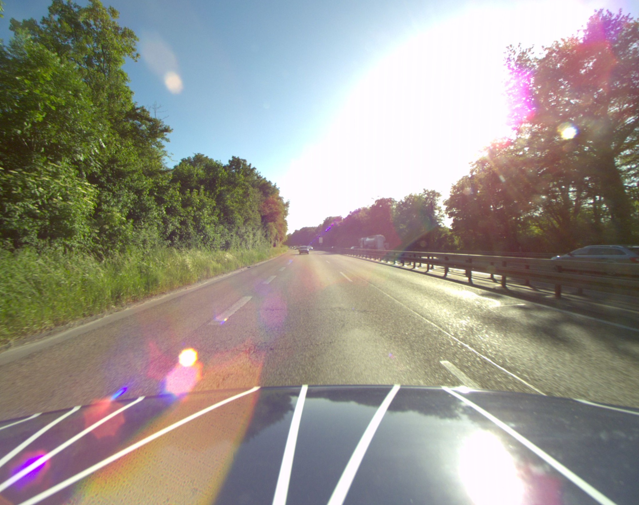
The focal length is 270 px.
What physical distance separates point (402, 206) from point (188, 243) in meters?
51.4

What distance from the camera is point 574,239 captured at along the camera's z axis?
25969 millimetres

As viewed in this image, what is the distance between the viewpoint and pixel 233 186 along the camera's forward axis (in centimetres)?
2682

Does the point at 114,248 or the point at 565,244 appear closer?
the point at 114,248

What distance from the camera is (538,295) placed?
9.03m

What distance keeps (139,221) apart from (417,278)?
1352 cm

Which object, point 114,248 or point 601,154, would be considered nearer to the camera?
point 114,248

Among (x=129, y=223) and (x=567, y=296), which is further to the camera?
(x=129, y=223)

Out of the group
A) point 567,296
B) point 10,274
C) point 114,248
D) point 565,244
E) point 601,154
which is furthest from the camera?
point 565,244

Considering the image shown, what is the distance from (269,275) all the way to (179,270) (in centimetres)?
574

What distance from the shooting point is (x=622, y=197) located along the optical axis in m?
20.3

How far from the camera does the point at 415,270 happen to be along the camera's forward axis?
16.1m

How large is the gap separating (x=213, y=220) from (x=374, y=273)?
14.2m

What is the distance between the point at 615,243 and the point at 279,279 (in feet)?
82.9

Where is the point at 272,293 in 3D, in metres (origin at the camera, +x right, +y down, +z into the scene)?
(-1.68, 1.45, 9.53)

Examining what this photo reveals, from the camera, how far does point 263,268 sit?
2057 centimetres

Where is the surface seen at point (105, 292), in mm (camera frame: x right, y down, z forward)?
(-5292, 990, 6455)

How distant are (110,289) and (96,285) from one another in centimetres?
49

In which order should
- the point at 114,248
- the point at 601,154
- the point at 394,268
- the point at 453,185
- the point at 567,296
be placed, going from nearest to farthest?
the point at 567,296, the point at 114,248, the point at 394,268, the point at 601,154, the point at 453,185

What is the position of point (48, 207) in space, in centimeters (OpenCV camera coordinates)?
(-841, -140, 797)

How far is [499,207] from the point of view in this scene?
38031mm

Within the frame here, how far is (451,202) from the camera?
146ft

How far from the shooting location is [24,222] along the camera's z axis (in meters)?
7.23
